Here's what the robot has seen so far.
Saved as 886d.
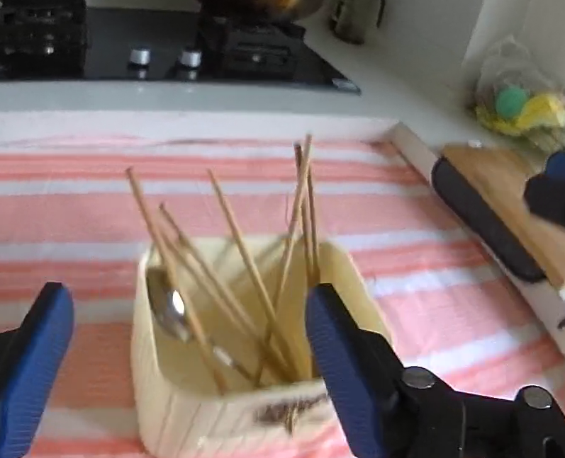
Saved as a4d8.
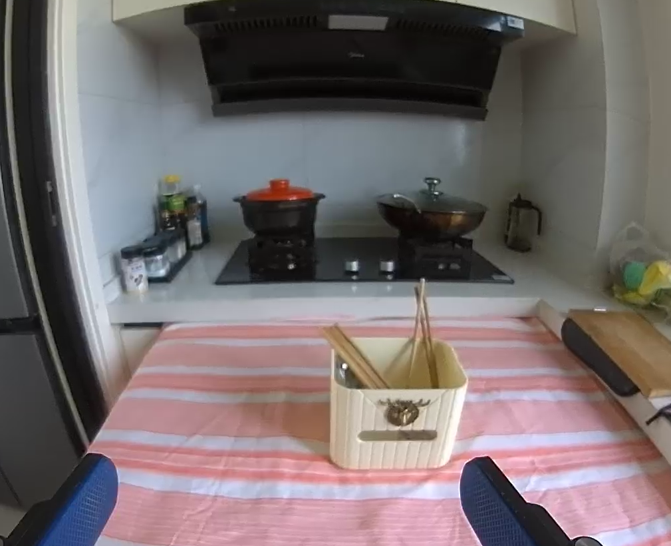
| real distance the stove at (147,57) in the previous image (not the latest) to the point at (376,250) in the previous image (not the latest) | 0.464 m |
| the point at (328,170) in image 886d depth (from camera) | 0.675 m |
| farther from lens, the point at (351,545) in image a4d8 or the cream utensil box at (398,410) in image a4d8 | The cream utensil box at (398,410) in image a4d8 |
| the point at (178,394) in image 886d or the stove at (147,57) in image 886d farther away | The stove at (147,57) in image 886d |
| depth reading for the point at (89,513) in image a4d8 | 0.076 m |
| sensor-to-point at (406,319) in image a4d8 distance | 0.900 m |
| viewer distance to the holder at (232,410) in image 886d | 0.237 m |
